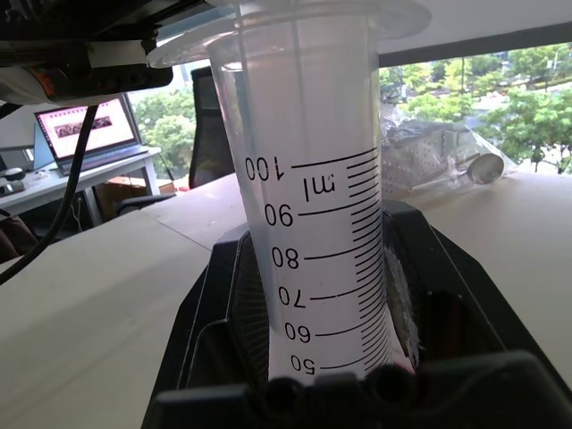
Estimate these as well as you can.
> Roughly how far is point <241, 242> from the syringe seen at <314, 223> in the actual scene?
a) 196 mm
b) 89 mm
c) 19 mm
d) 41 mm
c
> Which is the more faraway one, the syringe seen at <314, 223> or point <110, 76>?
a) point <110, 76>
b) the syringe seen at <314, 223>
a
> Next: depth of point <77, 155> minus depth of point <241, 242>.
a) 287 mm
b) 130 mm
b
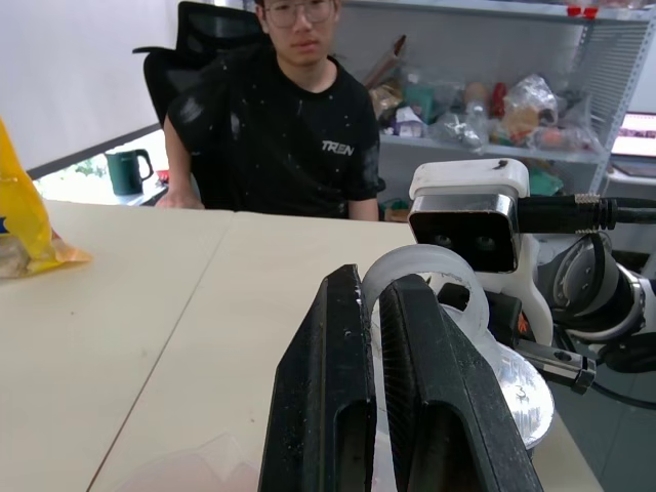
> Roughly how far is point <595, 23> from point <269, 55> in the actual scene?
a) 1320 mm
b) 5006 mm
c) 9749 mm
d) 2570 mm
a
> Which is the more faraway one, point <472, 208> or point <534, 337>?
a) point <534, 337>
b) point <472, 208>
a
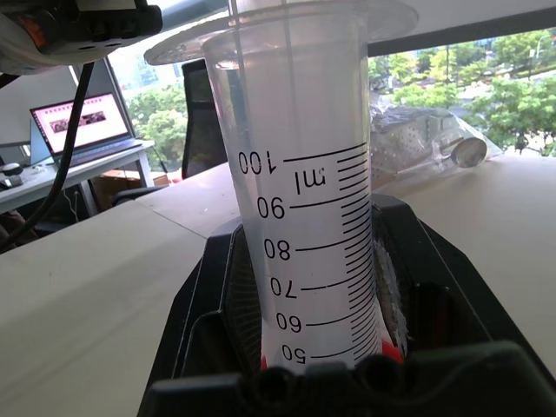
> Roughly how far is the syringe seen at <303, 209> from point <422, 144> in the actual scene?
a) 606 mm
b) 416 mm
b
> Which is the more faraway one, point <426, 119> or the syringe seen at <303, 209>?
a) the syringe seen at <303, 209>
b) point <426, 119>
b
